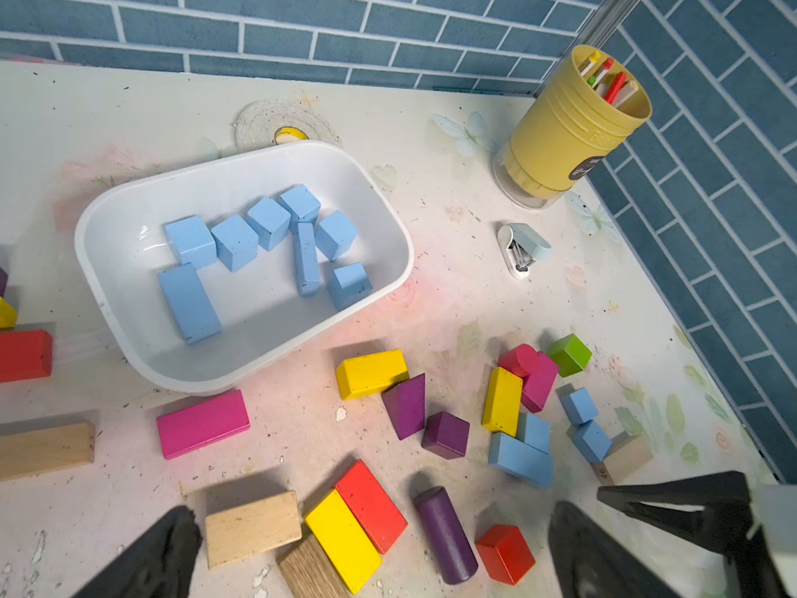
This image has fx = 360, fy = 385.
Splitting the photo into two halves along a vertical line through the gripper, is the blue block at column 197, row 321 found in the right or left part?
left
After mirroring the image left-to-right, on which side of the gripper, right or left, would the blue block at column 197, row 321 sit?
right
